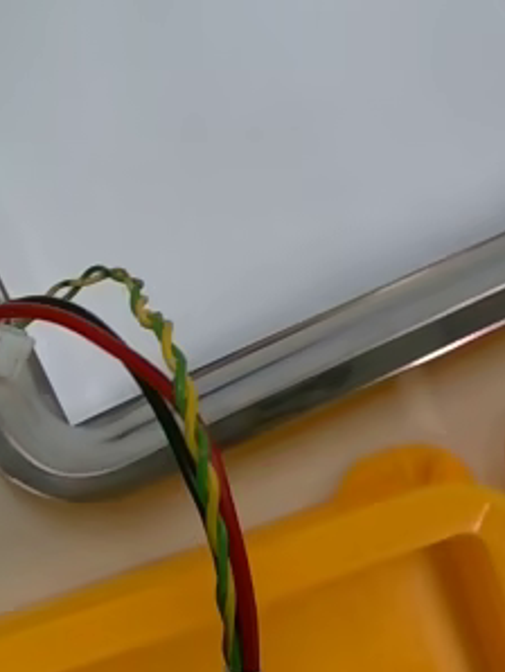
The depth of pixel (52, 531) is 31 centimeters.
The actual distance between pixel (52, 531) and pixel (357, 454) is close to 11 centimeters.
The distance from the camera to pixel (109, 208) is 29 centimeters.
In the real scene, pixel (454, 630) and pixel (382, 199) are separated by 15 centimeters, point to point.
From the viewpoint of this photo, pixel (433, 560) is 31 centimeters away.
Relative to the camera, pixel (357, 454) sits at a depth of 31 centimeters.
